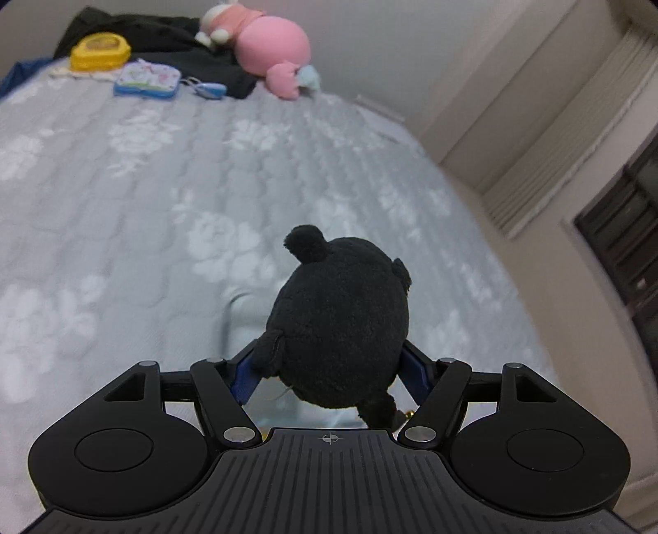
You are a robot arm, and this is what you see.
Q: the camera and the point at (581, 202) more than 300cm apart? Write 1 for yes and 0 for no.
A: 0
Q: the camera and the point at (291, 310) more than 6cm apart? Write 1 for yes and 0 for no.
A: 1
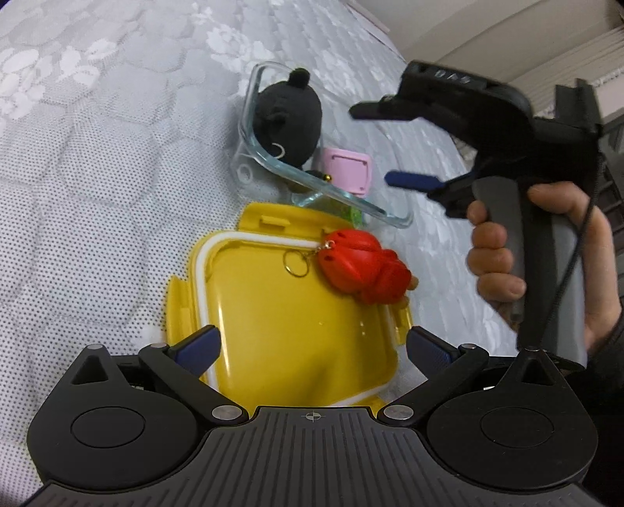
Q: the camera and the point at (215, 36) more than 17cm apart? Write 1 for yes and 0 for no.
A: 1
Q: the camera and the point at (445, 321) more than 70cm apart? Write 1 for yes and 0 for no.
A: 0
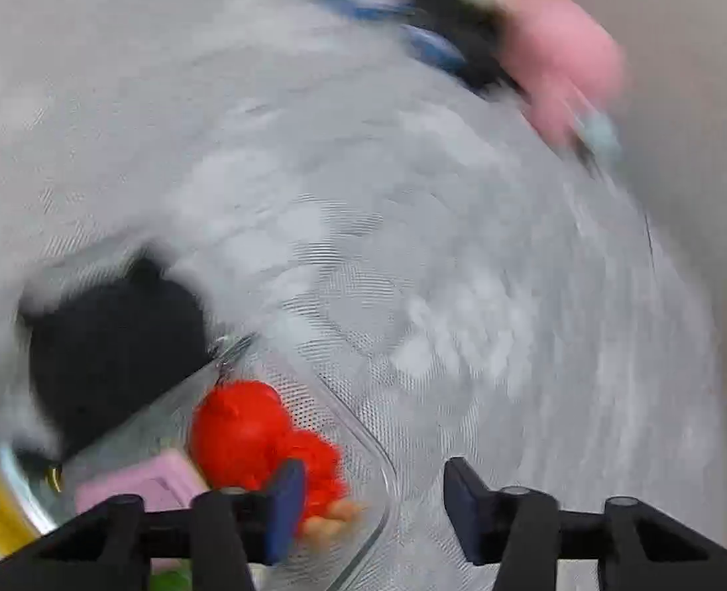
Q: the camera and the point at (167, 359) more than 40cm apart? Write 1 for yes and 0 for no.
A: 0
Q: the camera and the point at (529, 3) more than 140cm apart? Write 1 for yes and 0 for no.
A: 0
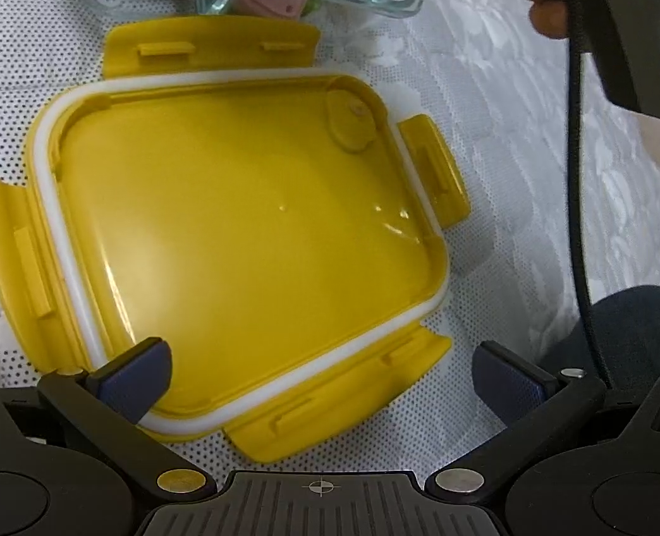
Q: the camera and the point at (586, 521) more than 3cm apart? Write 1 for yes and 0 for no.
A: 1
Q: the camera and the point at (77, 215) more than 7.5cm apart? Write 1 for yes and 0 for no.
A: 1
